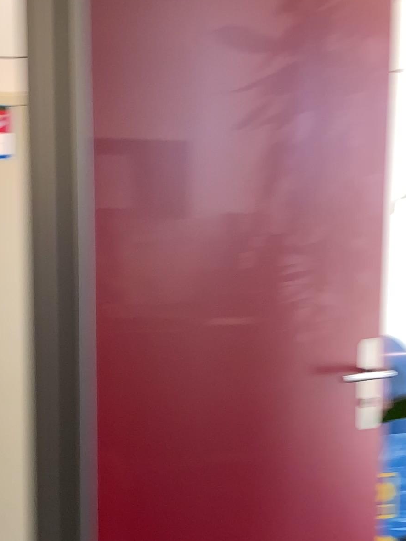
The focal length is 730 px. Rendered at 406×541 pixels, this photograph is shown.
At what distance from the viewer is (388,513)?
6.43 ft

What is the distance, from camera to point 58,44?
1238mm

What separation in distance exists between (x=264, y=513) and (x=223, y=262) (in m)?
0.61

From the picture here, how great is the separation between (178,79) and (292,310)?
58cm

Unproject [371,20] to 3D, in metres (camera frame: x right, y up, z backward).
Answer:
(0.41, 0.60, -1.79)

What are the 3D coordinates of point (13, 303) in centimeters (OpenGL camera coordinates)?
(-76, -13, -293)

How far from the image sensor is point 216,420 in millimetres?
1618

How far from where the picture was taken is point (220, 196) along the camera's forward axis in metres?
1.59

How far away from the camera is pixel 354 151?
179 cm

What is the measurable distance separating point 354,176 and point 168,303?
0.59 m

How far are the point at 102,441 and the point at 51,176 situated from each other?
1.84 ft

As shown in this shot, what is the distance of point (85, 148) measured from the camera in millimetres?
1285

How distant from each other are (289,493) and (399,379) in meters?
0.52

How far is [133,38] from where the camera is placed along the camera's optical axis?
145cm

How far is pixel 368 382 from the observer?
1.86 m

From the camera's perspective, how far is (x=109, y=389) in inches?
58.1

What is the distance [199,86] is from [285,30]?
0.87 feet

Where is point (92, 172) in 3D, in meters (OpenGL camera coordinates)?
(-0.21, 0.19, -1.42)
